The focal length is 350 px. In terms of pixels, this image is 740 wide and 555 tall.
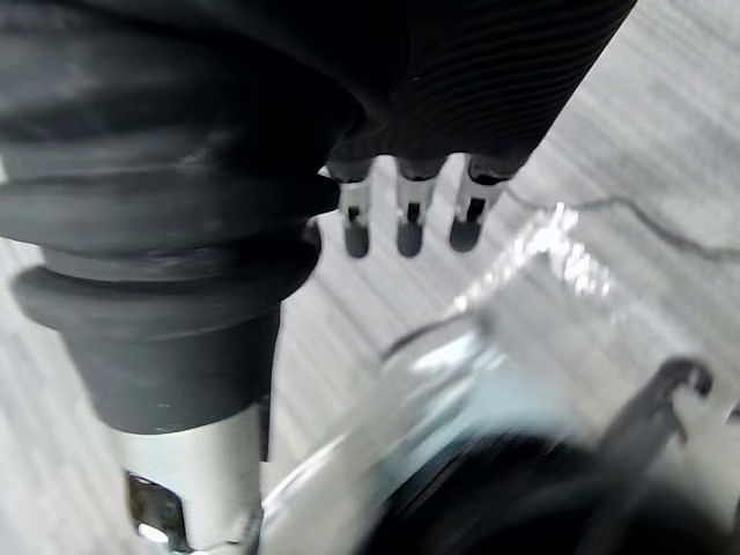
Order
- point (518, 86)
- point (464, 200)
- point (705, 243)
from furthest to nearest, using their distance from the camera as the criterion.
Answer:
1. point (705, 243)
2. point (464, 200)
3. point (518, 86)

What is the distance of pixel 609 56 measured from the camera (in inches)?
23.00

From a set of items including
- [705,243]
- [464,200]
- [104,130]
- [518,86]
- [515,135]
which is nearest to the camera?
[104,130]

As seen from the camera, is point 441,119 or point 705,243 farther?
point 705,243

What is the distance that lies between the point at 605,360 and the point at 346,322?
41.4 centimetres

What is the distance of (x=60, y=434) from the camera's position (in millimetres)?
818

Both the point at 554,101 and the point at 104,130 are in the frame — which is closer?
the point at 104,130

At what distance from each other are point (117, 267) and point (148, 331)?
0.035ft

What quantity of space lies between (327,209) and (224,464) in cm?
5.5

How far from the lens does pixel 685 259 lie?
51.9 centimetres

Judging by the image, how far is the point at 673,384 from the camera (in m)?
0.511

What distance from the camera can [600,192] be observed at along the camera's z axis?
56.5cm

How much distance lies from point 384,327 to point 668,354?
1.402 ft

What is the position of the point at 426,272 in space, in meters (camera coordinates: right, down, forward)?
(0.114, -0.036, 0.615)

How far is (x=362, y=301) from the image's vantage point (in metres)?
0.628

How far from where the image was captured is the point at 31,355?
0.857 metres

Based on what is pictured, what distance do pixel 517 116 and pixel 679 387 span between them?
0.636 meters

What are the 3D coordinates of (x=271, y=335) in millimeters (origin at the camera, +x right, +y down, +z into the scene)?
(-18, 9, 71)

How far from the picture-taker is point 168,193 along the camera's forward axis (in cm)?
4.7

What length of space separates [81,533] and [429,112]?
1143 mm

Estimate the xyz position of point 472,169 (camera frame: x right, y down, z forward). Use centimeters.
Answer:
(4.0, -4.4, 12.5)

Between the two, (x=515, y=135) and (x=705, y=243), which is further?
(x=705, y=243)

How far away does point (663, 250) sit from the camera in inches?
20.79
